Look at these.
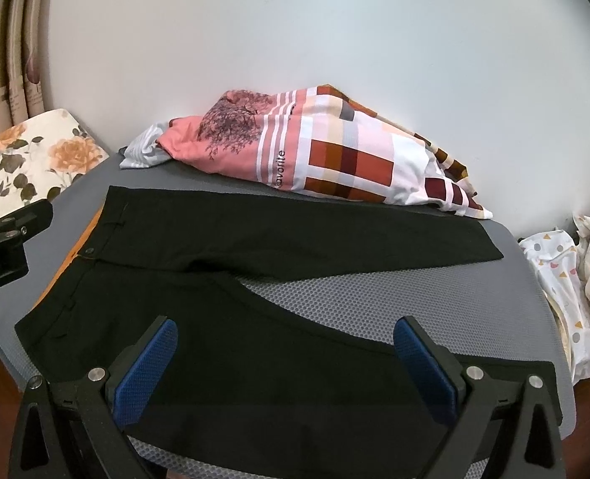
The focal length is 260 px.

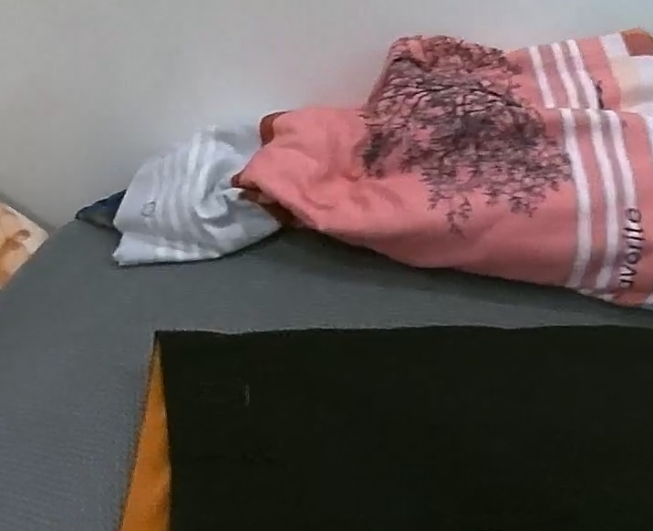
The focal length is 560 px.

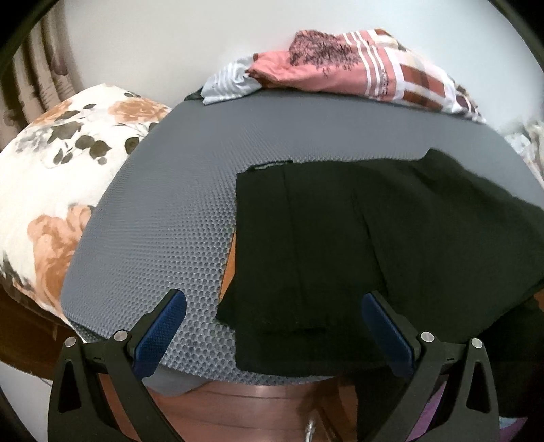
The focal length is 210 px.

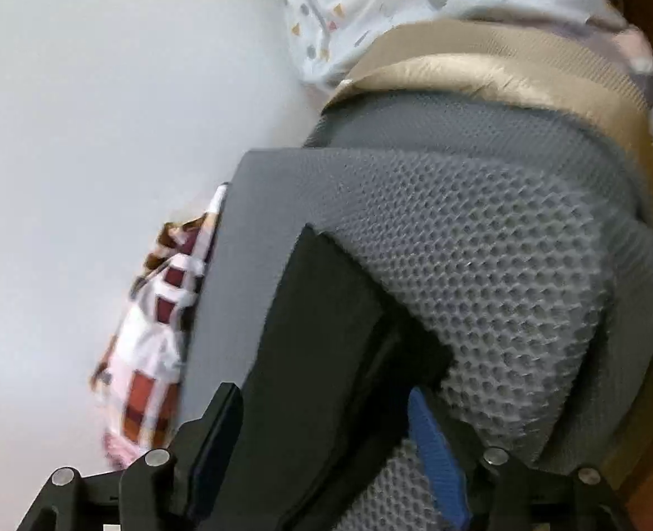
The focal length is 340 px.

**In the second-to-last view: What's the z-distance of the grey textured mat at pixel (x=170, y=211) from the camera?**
Roughly 0.222 metres.

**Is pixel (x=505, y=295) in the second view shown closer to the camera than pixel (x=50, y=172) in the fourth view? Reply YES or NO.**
YES.

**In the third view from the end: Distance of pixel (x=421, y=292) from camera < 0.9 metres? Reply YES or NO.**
YES.

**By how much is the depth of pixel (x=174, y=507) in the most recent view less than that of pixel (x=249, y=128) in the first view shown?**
0.437 metres.

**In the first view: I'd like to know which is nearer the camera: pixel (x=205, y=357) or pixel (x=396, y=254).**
Pixel (x=205, y=357).

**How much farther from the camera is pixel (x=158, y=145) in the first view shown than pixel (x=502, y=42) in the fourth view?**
0.312 metres.

